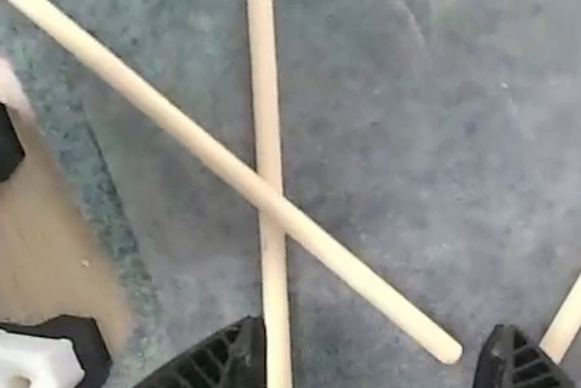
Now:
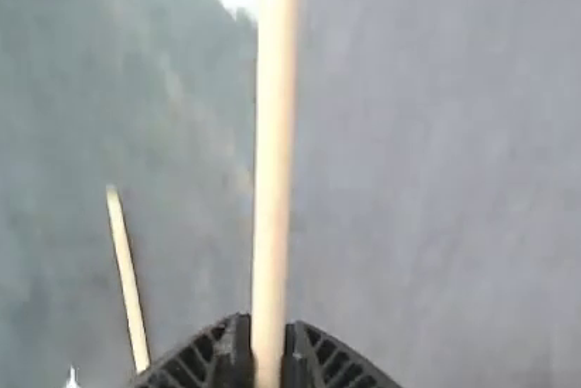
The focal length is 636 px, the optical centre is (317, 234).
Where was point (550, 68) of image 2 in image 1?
out of view
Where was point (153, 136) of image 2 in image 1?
out of view
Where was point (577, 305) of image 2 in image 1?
out of view
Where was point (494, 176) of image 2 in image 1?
out of view
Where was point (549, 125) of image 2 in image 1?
out of view
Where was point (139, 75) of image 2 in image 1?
out of view
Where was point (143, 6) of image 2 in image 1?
out of view
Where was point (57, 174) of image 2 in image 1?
out of view
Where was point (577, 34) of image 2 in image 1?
out of view
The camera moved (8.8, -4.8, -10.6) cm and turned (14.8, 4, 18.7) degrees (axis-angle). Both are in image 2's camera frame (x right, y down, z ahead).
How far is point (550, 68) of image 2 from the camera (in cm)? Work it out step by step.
Match in image 1: out of view, so can't triangulate
Depth by eye: about 29.1 cm
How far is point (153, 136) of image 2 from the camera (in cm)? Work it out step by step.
Match in image 1: out of view, so can't triangulate
Depth by eye: about 27.7 cm
